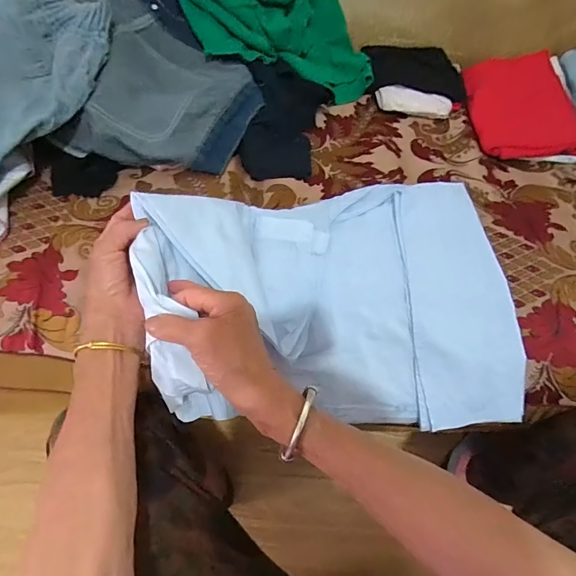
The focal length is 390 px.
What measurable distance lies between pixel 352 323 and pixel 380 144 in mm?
299

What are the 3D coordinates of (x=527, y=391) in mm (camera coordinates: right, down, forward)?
(276, 119, 447)

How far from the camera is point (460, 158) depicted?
1.908 ft

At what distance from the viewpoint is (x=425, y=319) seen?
1.438 ft

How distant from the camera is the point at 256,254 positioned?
1.395 ft

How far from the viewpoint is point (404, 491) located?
24.3 centimetres

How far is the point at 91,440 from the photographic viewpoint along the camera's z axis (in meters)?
0.29

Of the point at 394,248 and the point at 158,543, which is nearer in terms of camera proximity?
the point at 158,543

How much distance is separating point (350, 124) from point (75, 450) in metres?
0.56

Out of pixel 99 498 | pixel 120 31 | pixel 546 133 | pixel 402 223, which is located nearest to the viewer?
pixel 99 498

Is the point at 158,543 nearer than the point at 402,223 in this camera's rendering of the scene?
Yes

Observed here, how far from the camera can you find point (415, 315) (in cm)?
44.0

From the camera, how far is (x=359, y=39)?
667 millimetres

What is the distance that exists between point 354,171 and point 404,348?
26.4cm

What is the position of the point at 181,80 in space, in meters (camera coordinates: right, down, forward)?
(-0.148, -0.288, 0.538)

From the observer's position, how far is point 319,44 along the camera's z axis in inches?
25.00

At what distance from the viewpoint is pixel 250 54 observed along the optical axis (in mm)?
566

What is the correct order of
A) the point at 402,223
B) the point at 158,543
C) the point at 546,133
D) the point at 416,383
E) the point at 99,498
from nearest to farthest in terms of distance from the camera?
the point at 99,498 → the point at 158,543 → the point at 416,383 → the point at 402,223 → the point at 546,133

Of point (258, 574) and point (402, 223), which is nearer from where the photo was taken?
point (258, 574)

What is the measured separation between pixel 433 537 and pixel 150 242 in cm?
32.6

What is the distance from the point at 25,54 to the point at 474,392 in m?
0.68

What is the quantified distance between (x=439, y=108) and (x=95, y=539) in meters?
0.68

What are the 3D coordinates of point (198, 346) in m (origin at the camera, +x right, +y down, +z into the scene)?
(-0.065, 0.043, 0.283)
